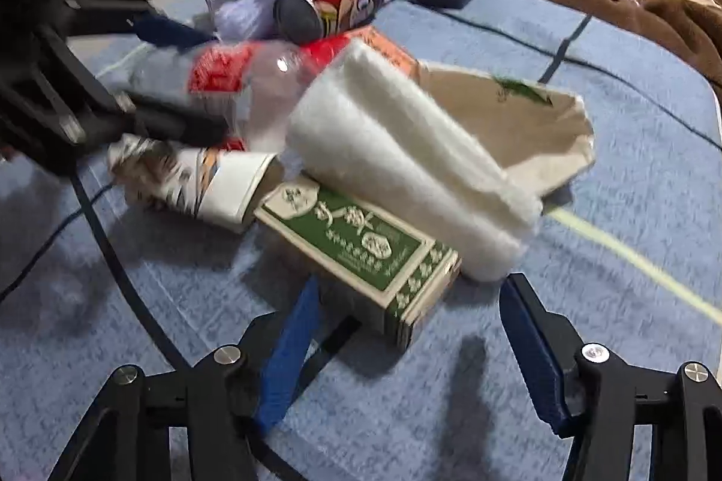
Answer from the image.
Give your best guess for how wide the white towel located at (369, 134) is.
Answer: 4.0cm
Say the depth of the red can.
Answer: 23.1cm
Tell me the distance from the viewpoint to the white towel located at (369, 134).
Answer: 12.8cm
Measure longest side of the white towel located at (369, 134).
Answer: 10.0cm
